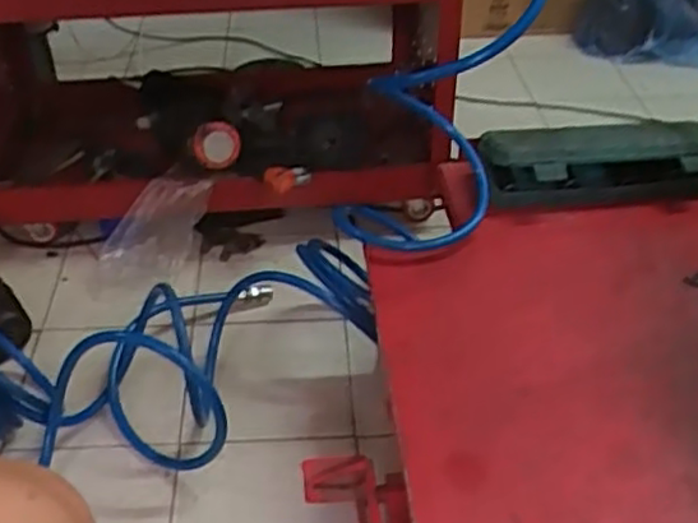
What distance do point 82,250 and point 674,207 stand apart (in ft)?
2.634

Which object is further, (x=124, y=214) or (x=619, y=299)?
(x=124, y=214)

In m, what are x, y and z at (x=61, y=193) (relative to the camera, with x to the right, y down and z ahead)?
(-0.390, -0.093, 1.118)

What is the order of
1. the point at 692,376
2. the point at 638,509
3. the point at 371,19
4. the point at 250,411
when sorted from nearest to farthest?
the point at 638,509
the point at 692,376
the point at 250,411
the point at 371,19

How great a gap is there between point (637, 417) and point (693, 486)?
78 millimetres

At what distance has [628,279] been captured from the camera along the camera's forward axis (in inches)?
35.25

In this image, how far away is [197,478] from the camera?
35.03 inches

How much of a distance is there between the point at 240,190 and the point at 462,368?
478mm

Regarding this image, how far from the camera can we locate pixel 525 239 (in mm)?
944

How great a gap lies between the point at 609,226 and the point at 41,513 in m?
0.781

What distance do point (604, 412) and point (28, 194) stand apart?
2.594 ft

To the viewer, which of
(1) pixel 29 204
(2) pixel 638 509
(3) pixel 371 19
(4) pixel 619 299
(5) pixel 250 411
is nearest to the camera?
(2) pixel 638 509

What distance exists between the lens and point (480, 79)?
180.5cm

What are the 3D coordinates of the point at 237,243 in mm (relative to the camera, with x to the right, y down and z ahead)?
(-166, -28, 1237)

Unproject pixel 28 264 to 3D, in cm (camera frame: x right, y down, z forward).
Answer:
(-45.9, 0.5, 117.6)

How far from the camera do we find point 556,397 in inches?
30.00

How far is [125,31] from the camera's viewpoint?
1599 millimetres

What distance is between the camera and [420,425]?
2.406ft

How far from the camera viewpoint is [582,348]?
81.8 cm

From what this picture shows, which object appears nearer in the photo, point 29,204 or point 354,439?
point 354,439

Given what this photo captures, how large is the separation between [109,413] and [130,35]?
95.0 centimetres

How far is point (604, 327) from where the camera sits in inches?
33.25

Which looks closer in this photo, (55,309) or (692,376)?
(692,376)
